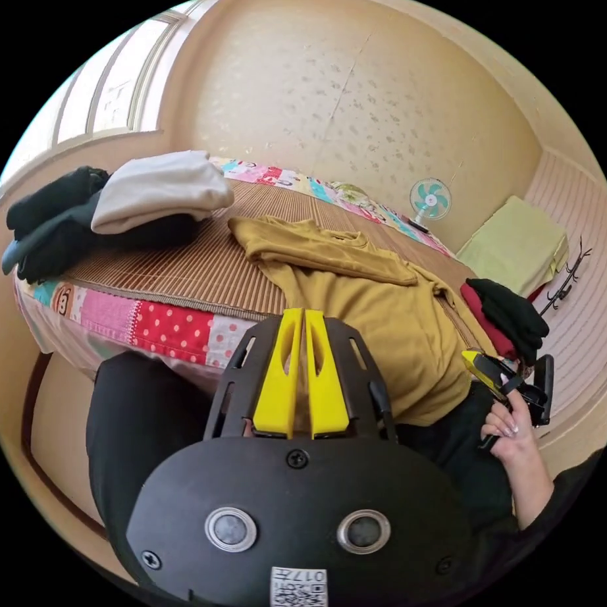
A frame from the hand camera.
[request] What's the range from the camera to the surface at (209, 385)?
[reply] ~27.7cm
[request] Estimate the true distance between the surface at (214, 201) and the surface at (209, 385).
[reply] ~36.5cm
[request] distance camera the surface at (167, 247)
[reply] ~35.3cm
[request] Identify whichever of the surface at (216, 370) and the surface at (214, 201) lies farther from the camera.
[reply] the surface at (214, 201)
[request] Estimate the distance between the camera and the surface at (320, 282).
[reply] ~37.8cm
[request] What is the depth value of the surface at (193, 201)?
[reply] ~31.4cm
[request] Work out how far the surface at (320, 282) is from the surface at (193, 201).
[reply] ~31.8cm
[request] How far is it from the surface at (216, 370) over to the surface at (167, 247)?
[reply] ~31.1cm
